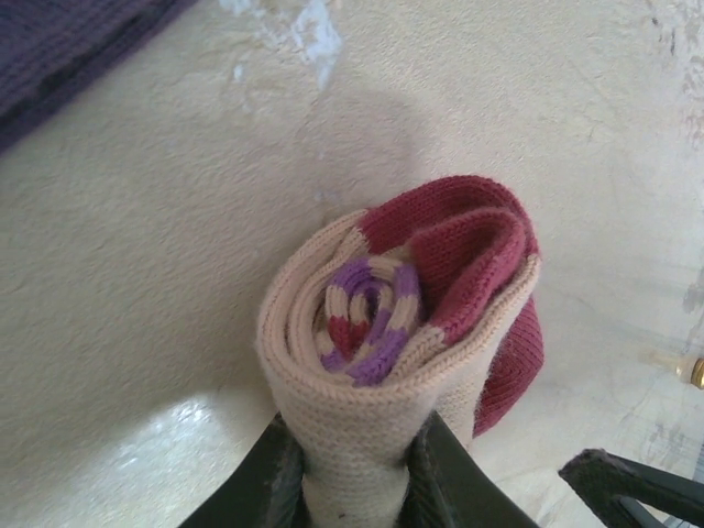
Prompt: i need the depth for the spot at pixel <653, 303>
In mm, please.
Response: The spot at pixel <653, 303> sits about 281 millimeters away.

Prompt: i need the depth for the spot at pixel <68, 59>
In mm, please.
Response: The spot at pixel <68, 59> sits about 62 millimeters away.

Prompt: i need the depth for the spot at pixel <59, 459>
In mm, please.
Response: The spot at pixel <59, 459> sits about 84 millimeters away.

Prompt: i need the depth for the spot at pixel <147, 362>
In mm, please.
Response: The spot at pixel <147, 362> sits about 91 millimeters away.

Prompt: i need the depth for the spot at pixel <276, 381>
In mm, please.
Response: The spot at pixel <276, 381> sits about 67 millimeters away.

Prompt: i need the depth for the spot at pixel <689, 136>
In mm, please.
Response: The spot at pixel <689, 136> sits about 259 millimeters away.

